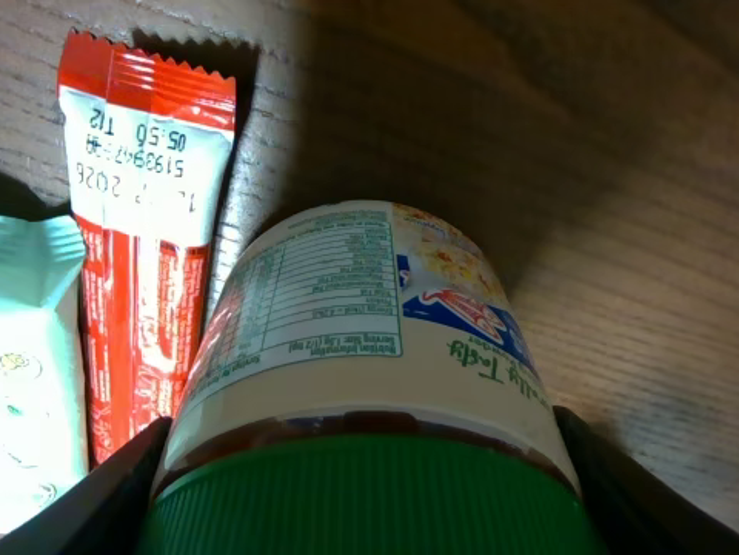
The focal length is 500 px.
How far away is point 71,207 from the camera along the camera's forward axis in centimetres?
9.9

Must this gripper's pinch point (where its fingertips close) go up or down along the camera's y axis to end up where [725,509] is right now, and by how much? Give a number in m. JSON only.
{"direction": "down", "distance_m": 0.049}

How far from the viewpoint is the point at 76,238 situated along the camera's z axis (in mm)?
102

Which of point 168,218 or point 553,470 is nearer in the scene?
point 553,470

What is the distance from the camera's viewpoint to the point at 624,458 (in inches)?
2.91

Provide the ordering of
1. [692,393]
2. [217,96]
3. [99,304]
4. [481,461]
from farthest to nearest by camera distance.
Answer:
[692,393]
[99,304]
[217,96]
[481,461]

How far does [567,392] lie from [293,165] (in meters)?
0.101

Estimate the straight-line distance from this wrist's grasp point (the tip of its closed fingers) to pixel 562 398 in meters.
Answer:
0.078

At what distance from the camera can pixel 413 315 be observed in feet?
0.255

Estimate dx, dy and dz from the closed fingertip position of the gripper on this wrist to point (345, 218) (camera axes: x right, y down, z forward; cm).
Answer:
(-0.2, -4.6, 0.5)

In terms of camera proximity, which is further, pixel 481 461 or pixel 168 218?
pixel 168 218

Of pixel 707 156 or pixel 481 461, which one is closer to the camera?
pixel 481 461

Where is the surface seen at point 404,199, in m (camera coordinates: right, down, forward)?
(0.007, -0.017, 0.109)

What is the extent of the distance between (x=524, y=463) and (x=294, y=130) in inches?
2.85

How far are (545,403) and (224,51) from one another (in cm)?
8.4

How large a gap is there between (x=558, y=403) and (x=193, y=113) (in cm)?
12.4

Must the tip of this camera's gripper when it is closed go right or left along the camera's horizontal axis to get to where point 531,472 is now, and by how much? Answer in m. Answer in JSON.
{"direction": "right", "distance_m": 0.024}

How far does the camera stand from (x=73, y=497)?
0.064m

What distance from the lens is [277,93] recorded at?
0.095 m

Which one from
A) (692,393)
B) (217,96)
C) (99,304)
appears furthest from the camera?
(692,393)

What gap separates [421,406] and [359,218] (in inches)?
1.81

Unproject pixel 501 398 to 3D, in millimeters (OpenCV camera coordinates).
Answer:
(19, 17, 72)

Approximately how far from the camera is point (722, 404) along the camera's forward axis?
0.150m

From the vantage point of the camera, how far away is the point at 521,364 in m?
0.083

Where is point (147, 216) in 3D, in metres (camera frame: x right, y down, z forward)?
(-0.044, -0.012, 0.098)

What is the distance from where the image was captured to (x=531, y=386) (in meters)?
0.081
